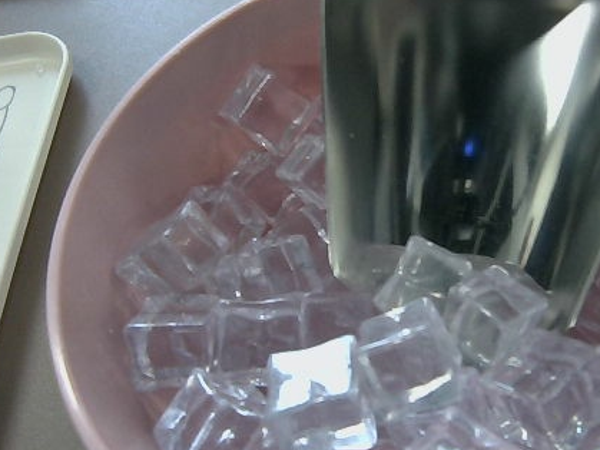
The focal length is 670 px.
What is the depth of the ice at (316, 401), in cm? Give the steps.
True size ≈ 2.5 cm
Endpoints: (266, 414), (361, 391)
Size in the image = √((361 − 266)² + (414 − 391)²) = 98 px
Distance = focal length × true size / size in the image = 670 × 2.5 / 98 = 17.1 cm
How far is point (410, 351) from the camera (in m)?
0.166
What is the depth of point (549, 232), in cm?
18.3
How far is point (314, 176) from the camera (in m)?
0.224
